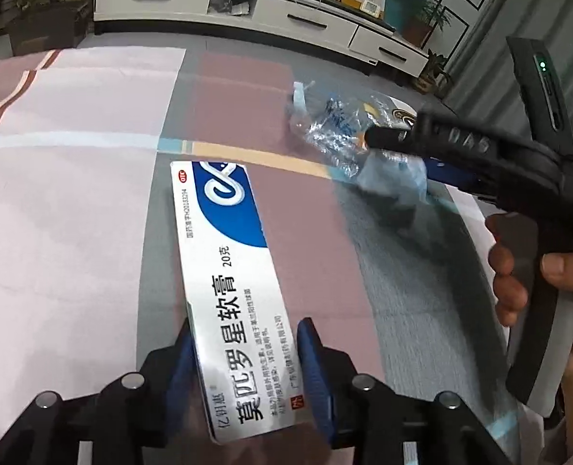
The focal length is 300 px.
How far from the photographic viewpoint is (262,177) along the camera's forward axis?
0.191m

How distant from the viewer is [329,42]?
149.6 centimetres

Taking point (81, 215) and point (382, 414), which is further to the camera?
point (81, 215)

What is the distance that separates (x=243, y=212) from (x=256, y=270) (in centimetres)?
3.1

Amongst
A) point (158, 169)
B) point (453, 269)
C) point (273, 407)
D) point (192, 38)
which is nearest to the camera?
point (273, 407)

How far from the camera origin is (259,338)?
0.109 meters

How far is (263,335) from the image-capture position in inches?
4.33

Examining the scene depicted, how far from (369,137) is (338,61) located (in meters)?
1.798

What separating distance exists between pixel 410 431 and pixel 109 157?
7.93 inches

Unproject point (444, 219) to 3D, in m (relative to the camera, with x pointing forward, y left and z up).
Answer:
(0.249, -0.147, 0.014)

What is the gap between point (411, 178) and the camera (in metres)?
0.205

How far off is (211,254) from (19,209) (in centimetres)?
12.0

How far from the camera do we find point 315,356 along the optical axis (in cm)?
9.2

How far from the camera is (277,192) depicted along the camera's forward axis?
0.188 metres

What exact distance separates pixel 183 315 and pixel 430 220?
213mm

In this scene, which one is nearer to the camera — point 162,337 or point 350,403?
point 350,403

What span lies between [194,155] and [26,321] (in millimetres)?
141

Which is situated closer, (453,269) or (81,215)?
(81,215)

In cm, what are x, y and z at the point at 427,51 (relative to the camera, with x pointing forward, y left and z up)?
(183.6, -115.5, 141.9)

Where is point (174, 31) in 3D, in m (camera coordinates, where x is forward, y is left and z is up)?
(1.264, 0.556, 1.110)

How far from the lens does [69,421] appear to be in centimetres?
5.1

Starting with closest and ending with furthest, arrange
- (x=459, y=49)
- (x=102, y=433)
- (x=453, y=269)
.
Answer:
(x=102, y=433) → (x=453, y=269) → (x=459, y=49)

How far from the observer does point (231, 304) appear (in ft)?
0.371
